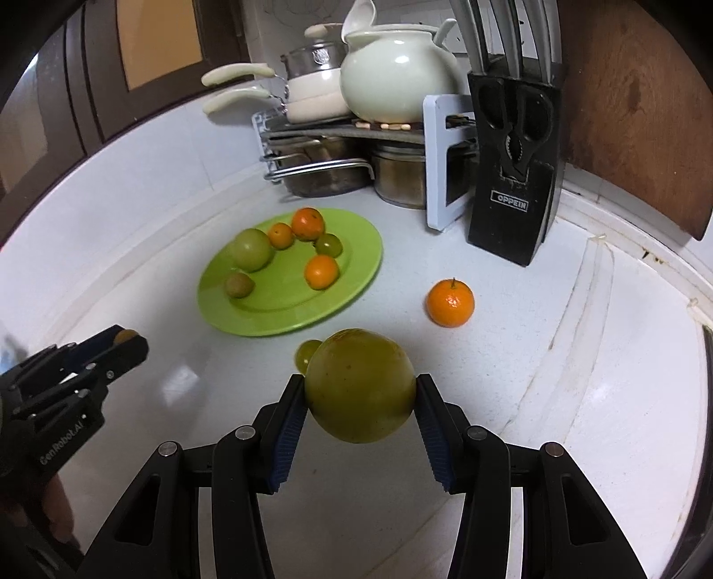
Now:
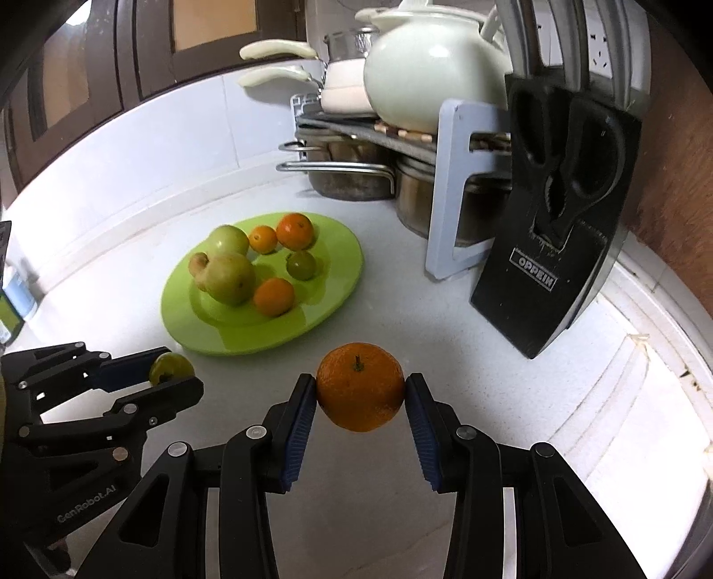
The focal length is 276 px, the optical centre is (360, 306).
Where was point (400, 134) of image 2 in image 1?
[383, 127]
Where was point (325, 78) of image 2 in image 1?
[288, 92]
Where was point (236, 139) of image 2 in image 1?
[207, 164]
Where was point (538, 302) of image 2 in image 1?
[518, 222]
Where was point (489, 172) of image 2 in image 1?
[458, 143]
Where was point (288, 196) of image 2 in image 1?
[272, 205]
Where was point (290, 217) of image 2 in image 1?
[302, 211]
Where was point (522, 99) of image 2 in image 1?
[482, 90]
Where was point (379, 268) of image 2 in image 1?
[388, 236]
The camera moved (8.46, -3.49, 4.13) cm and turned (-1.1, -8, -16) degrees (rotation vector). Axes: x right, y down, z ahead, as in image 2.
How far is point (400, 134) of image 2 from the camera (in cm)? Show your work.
In image 1: (383, 127)
Lens distortion: too large to triangulate
Depth by eye ≈ 21.7 cm
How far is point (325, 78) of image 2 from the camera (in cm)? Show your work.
In image 1: (288, 92)
Lens distortion: too large to triangulate
Depth by eye ≈ 30.4 cm
